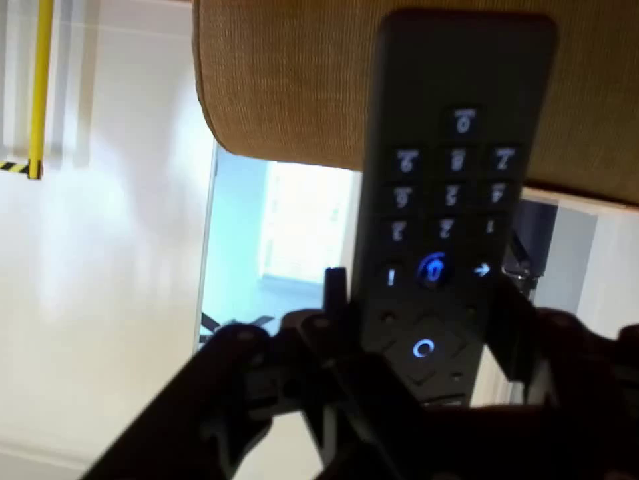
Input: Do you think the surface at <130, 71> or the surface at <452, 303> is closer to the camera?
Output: Looks like the surface at <452, 303>.
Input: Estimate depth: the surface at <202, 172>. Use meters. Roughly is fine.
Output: 2.3 m.
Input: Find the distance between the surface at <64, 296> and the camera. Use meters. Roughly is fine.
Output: It's 2.6 m away.
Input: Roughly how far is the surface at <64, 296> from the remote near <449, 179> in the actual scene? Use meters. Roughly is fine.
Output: I get 2.8 m.
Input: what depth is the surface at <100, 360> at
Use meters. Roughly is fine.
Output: Maybe 2.5 m.
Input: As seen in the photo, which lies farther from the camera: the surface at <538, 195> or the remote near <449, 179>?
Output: The more distant is the surface at <538, 195>.
